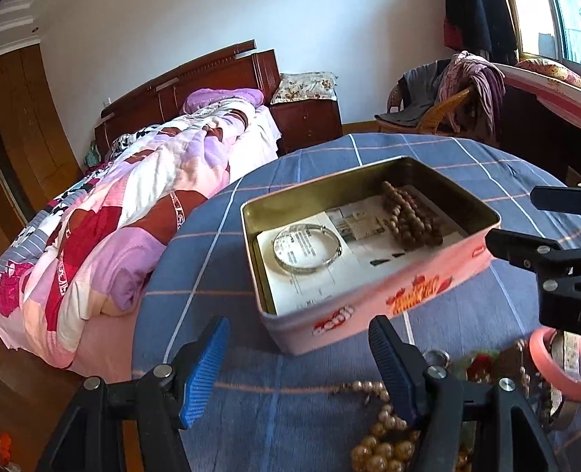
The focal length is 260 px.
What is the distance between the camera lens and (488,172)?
27.9 centimetres

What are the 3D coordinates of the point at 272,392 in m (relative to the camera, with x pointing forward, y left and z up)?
(0.144, 0.012, -0.098)

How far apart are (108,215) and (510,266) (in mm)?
865

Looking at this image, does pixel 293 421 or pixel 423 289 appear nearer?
pixel 293 421

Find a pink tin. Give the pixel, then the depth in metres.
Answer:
[380,298], 0.151 metres

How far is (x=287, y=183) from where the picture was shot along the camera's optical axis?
0.351 metres

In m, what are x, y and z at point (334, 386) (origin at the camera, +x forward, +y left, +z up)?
(0.141, -0.027, -0.093)

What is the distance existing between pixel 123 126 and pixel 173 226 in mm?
2369

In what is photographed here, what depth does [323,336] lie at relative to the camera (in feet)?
0.517

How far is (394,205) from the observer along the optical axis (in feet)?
0.789

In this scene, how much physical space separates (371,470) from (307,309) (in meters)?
0.096

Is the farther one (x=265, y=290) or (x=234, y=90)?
(x=234, y=90)

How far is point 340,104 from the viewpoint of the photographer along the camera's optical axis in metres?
2.135

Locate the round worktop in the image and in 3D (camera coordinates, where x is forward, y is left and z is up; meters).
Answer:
[296, 404], at (0.134, -0.003, -0.102)

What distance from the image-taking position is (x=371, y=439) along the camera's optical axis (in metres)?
0.100

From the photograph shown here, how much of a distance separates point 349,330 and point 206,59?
7.959ft

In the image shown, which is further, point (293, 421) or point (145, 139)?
point (145, 139)

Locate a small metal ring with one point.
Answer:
[437, 356]

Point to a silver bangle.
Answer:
(307,248)

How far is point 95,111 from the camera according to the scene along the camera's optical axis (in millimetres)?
2082

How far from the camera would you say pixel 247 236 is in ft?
0.703

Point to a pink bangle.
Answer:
(567, 377)
